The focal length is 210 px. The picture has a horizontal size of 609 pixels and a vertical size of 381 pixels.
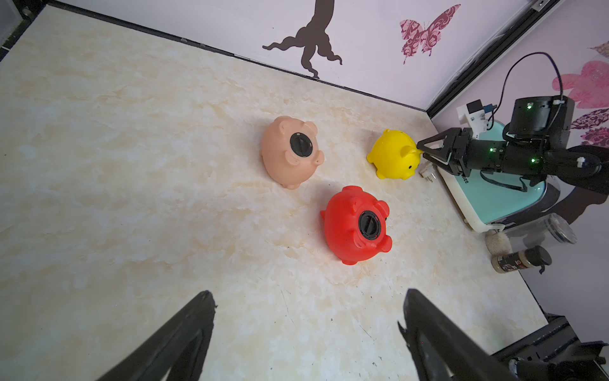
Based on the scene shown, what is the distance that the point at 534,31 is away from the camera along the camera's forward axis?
26.03 inches

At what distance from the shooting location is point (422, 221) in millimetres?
525

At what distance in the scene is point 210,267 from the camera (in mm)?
307

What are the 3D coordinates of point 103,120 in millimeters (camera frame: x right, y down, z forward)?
(-334, -94, 350)

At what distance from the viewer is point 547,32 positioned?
2.083 feet

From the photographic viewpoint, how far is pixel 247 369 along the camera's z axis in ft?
0.883

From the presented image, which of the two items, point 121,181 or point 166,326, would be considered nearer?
point 166,326

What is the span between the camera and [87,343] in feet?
0.754

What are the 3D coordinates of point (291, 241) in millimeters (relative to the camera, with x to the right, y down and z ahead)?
(-25, 96, 372)

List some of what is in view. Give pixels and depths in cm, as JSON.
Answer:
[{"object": "spice jar", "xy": [521, 260], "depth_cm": 50.2}]

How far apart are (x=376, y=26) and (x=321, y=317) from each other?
710 millimetres

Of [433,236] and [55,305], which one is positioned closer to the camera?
[55,305]

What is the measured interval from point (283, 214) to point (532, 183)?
461 mm

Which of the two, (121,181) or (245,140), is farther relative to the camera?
(245,140)

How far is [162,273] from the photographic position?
28.3cm

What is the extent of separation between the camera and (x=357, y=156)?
1.811 ft

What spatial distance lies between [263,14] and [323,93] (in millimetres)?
239

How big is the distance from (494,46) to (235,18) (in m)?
0.858
